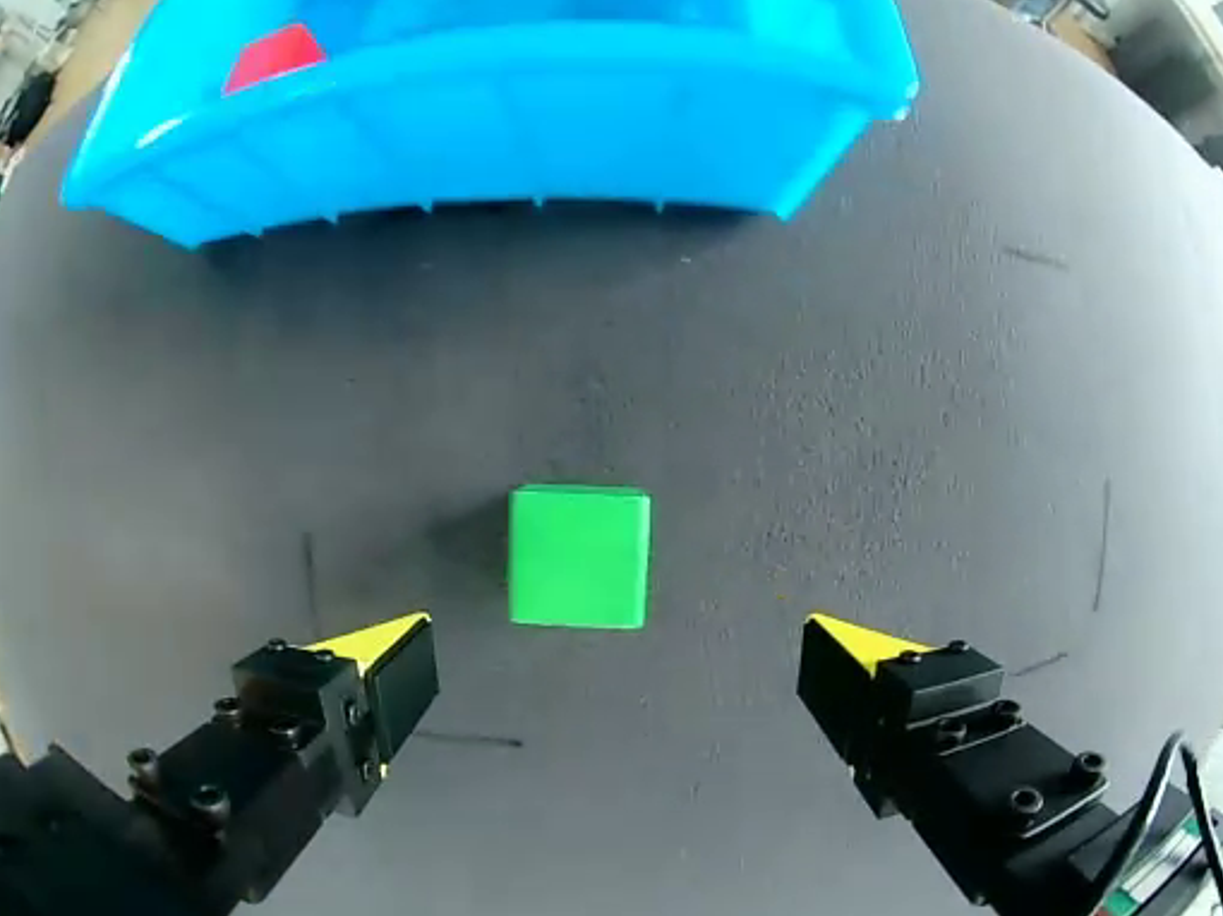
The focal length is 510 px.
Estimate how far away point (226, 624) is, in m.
0.129
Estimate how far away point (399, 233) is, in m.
0.134
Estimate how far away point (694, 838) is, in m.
0.134
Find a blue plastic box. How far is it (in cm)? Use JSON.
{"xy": [691, 46], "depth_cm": 6.6}
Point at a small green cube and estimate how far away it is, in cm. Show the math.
Location: (579, 555)
Opposite edges: (579, 485), (579, 627)
Span in pixels = 627 - 485 = 142 px
True span ~ 3.1 cm
Distance from the camera = focal length * true span / span in pixels = 510 * 3.1 / 142 = 11.1 cm
